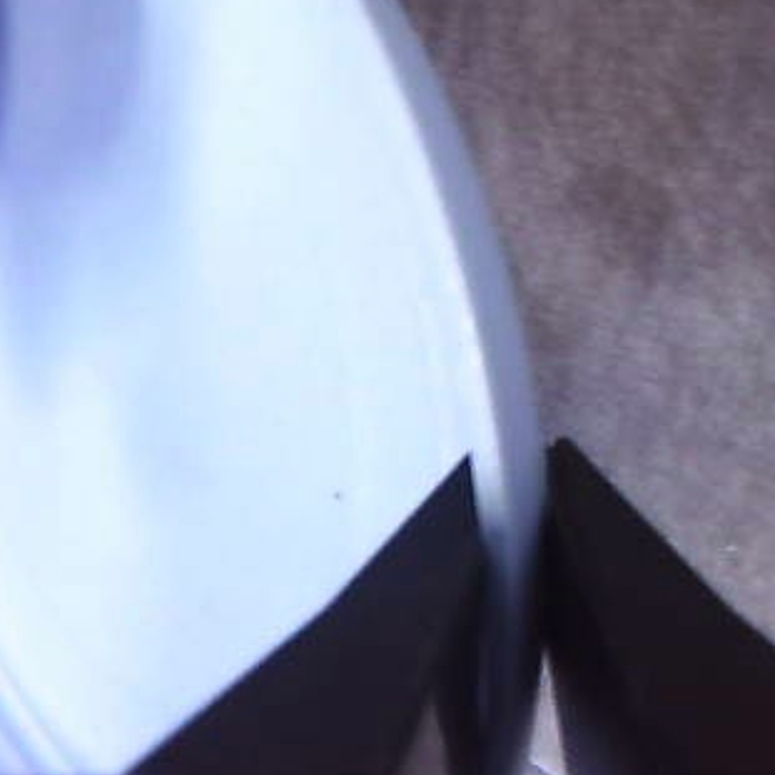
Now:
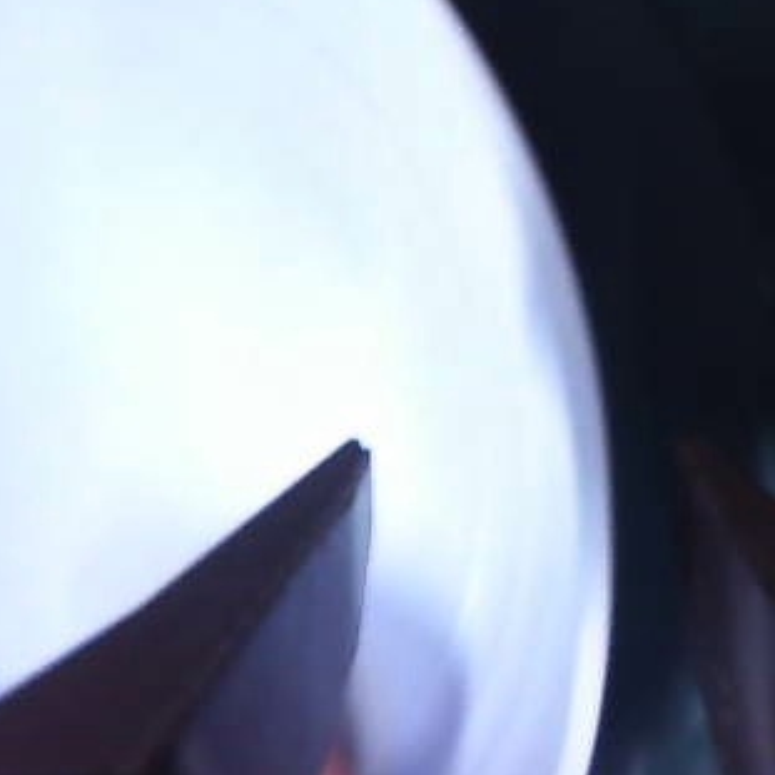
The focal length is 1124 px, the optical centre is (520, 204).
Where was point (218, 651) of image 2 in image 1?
on the gripper
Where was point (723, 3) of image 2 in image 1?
out of view
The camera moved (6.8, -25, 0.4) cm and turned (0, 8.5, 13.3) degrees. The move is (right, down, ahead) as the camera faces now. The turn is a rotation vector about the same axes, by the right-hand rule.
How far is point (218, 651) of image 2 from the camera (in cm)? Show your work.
Same point in image 1: it moves with the camera, so can't triangulate
Estimated depth: about 7.9 cm
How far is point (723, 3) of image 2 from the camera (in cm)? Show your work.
Same point in image 1: out of view, so can't triangulate
Estimated depth: about 12.7 cm
